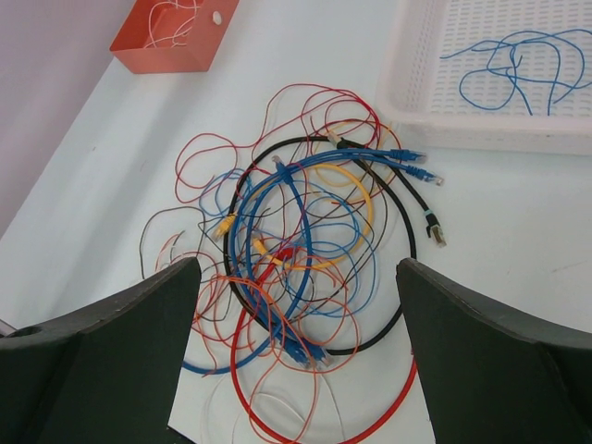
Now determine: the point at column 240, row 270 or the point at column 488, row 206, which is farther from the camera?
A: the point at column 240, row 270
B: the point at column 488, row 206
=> A
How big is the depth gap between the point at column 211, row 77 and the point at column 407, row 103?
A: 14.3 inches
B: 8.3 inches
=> B
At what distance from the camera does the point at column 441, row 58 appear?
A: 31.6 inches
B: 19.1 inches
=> B
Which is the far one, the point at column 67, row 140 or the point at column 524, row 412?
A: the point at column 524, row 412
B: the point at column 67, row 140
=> B
